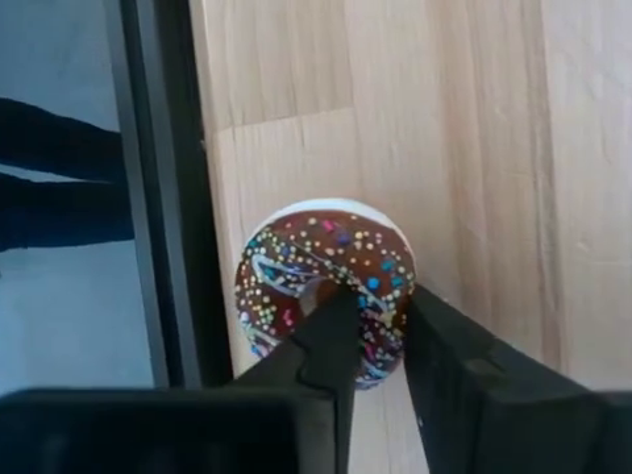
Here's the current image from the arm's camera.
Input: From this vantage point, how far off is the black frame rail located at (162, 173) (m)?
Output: It's about 0.131 meters away.
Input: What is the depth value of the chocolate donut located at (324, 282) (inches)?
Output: The chocolate donut located at (324, 282) sits about 4.0 inches away.
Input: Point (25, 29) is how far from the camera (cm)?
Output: About 111.7 centimeters from the camera.
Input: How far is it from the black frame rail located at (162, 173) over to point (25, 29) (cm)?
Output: Close to 130.1 centimeters.
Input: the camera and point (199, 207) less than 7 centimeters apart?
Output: No
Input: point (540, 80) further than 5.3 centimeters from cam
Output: Yes
